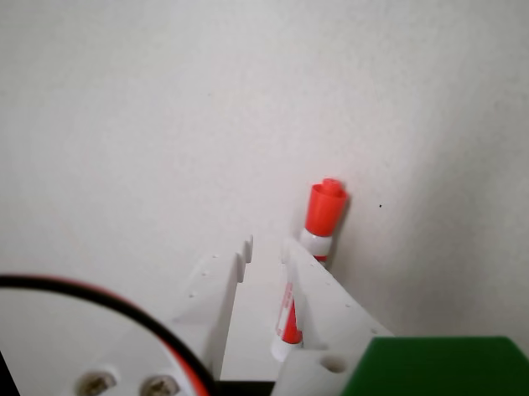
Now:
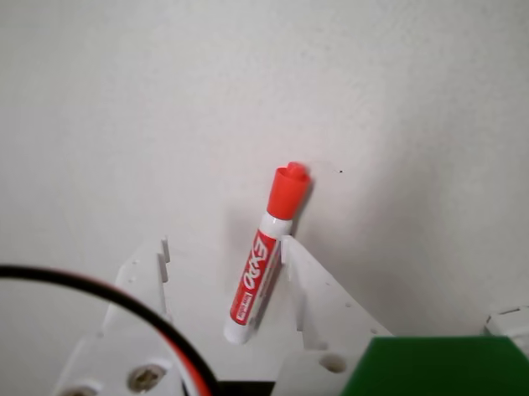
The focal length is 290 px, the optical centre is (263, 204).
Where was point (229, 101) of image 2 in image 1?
[417, 148]
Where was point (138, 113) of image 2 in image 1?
[321, 163]
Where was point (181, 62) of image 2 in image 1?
[373, 116]
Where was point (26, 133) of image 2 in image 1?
[212, 185]
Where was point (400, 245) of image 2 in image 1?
out of view
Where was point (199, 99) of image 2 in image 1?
[386, 147]
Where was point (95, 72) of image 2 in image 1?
[288, 131]
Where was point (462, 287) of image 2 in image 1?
out of view
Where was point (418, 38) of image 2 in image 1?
out of view
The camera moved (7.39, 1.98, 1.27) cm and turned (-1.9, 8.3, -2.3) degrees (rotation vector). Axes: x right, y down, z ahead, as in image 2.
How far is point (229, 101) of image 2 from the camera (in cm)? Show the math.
In image 1: (417, 148)
Lens distortion: small
Without the rotation = (417, 148) rotated by (1.9, -8.3, 2.3) degrees = (370, 147)
Disparity in x = 370 - 229 = 141 px
Pixels from centre = 370 - 263 = 107 px
Depth = (focal length * move right - pixels from centre * move ahead) / disparity = (290 * 7.39 - 107 * 1.27) / 141 = (2143.1 - 135.89) / 141 = 2007.21 / 141 = 14.2 cm
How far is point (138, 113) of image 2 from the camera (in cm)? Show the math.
In image 1: (321, 163)
Lens distortion: small
Without the rotation = (321, 163) rotated by (1.9, -8.3, 2.3) degrees = (280, 155)
Disparity in x = 280 - 138 = 142 px
Pixels from centre = 280 - 263 = 17 px
Depth = (focal length * move right - pixels from centre * move ahead) / disparity = (290 * 7.39 - 17 * 1.27) / 142 = (2143.1 - 21.59) / 142 = 2121.51 / 142 = 14.9 cm
